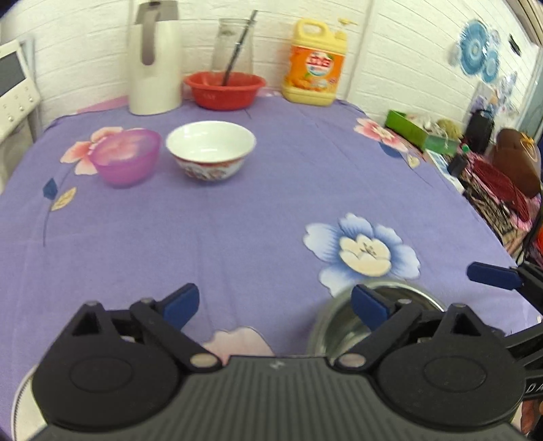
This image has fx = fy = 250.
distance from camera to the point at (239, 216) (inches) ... 11.1
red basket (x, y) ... (223, 90)
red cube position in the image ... not visible
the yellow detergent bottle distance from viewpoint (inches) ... 21.3
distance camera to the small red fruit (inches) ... not in the image
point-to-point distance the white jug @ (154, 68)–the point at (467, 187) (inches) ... 36.3
